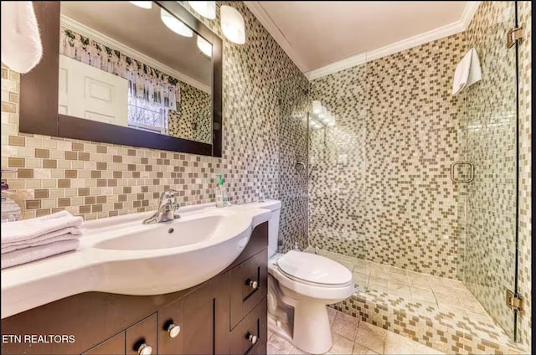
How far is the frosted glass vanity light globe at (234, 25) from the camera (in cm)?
85.4
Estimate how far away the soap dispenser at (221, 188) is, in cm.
116.4
